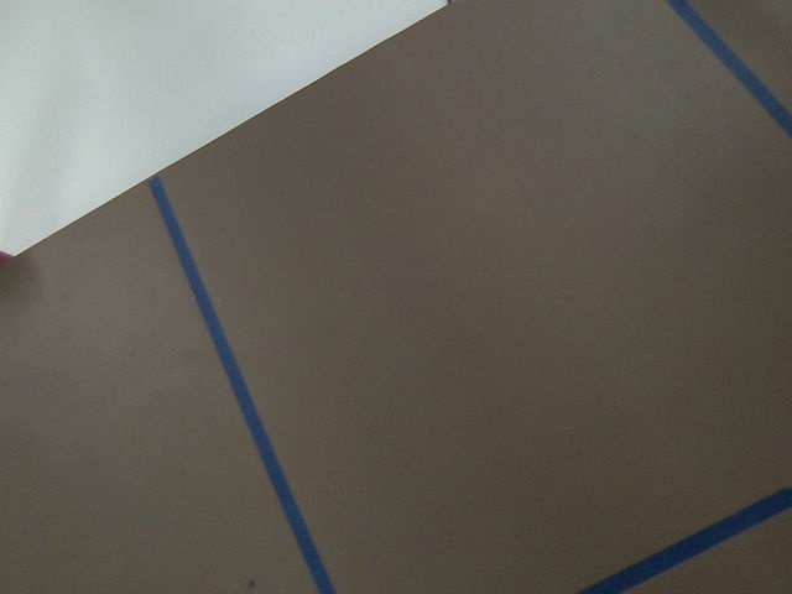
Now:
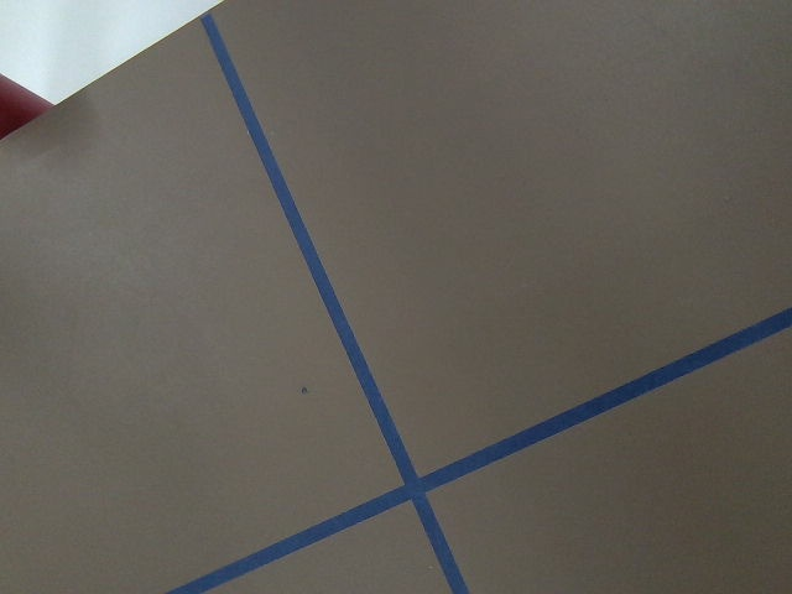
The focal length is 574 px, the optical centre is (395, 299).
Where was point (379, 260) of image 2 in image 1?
[329, 437]
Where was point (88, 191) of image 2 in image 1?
[28, 357]
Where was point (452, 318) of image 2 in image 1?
[407, 503]
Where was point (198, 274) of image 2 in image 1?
[138, 449]
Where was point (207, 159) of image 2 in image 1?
[152, 324]
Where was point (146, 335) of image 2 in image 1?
[80, 519]
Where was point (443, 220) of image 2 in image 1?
[396, 393]
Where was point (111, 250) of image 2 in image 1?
[49, 422]
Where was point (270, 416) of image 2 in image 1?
out of view
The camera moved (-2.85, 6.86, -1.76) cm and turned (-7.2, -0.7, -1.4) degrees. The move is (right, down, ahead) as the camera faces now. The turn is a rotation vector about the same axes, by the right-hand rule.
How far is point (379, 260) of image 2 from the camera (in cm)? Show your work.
Same point in image 1: (329, 437)
Lens distortion: small
With the camera's turn undone = (329, 437) rotated by (7.2, 0.7, 1.4) degrees = (335, 361)
Shift in y = 361 − 260 = 101 px
Pixels from centre = 361 − 299 = 62 px
Depth = (focal length × move down − pixels from centre × move ahead) ÷ shift = (574 × 6.86 − 62 × (-1.76)) ÷ 101 = (3937.64 − (-109.12)) ÷ 101 = 4046.76 ÷ 101 = 40.1 cm
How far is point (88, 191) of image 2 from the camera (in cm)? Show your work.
Same point in image 1: (28, 357)
Lens distortion: small
With the camera's turn undone = (28, 357) rotated by (7.2, 0.7, 1.4) degrees = (39, 276)
Shift in y = 276 − 191 = 85 px
Pixels from centre = 276 − 299 = -23 px
Depth = (focal length × move down − pixels from centre × move ahead) ÷ shift = (574 × 6.86 − (-23) × (-1.76)) ÷ 85 = (3937.64 − 40.48) ÷ 85 = 3897.16 ÷ 85 = 45.8 cm
